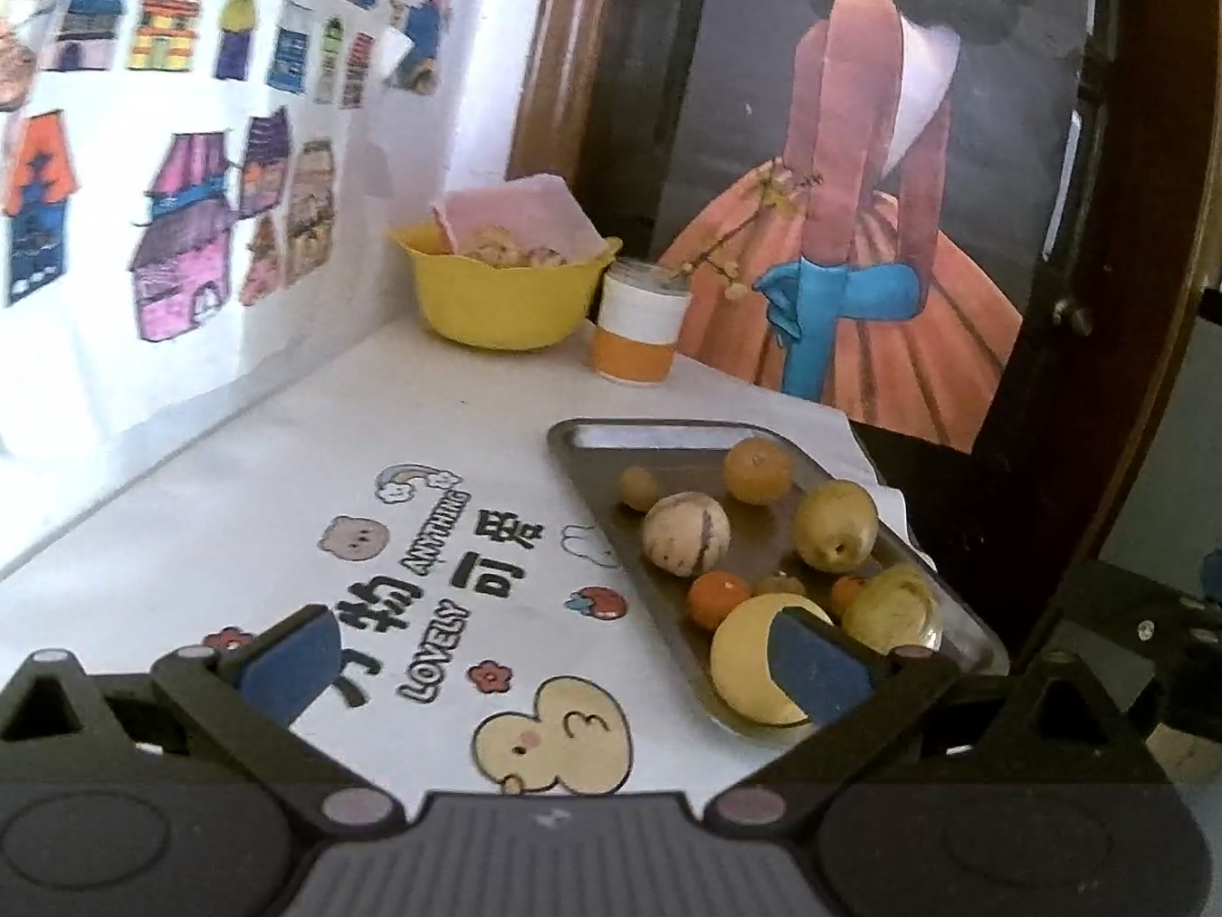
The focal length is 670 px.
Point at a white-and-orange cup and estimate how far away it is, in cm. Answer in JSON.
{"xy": [637, 333], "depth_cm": 59.4}
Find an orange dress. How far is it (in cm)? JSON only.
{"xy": [866, 202], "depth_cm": 82.3}
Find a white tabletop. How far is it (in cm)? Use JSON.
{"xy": [260, 491], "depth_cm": 34.5}
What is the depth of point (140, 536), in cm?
28.2
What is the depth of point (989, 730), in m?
0.064
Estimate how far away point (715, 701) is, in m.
0.257
